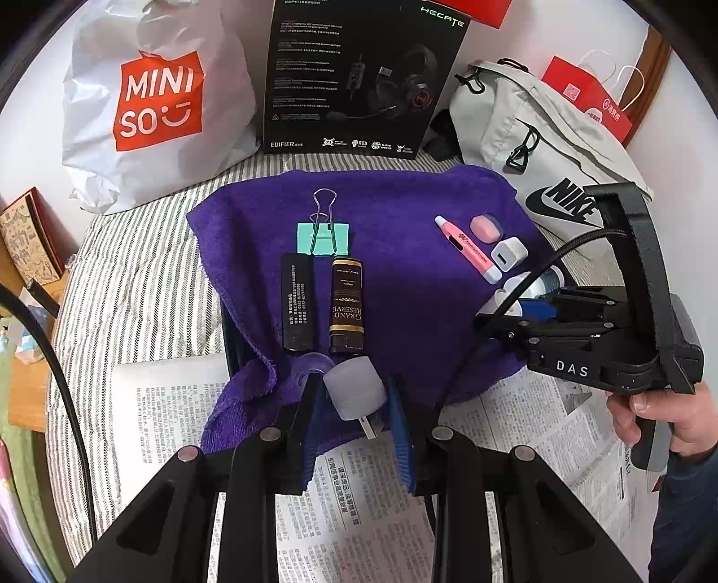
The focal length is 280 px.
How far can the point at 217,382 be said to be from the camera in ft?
0.527

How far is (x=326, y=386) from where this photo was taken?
0.118 metres

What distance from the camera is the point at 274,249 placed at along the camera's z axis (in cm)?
21.6

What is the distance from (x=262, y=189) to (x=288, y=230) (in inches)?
1.73

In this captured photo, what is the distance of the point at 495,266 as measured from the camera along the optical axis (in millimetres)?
239

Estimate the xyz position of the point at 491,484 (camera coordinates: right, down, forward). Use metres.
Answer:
(0.041, 0.052, 0.063)

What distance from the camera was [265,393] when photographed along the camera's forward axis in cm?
14.5

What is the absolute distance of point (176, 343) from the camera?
0.559 ft

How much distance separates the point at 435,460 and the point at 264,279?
0.173 metres

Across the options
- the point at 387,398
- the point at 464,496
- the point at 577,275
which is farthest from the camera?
the point at 577,275

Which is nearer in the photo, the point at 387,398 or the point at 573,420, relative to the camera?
the point at 387,398

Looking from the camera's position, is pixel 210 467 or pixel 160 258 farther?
pixel 160 258

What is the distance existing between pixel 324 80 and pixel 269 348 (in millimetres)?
279

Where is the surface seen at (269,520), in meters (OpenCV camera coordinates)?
(-0.020, 0.049, 0.049)

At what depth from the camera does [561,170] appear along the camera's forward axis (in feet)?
0.827

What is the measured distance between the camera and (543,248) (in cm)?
25.8

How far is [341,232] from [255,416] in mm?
153

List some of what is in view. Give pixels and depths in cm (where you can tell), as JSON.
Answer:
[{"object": "brown tube", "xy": [347, 310], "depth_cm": 19.0}, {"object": "black stick", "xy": [297, 306], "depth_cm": 18.3}, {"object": "white Miniso bag", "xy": [157, 103]}, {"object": "teal binder clip", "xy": [323, 236], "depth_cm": 21.4}, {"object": "clear plastic cap", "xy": [314, 361]}, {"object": "grey Nike bag", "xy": [548, 148], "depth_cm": 24.3}]
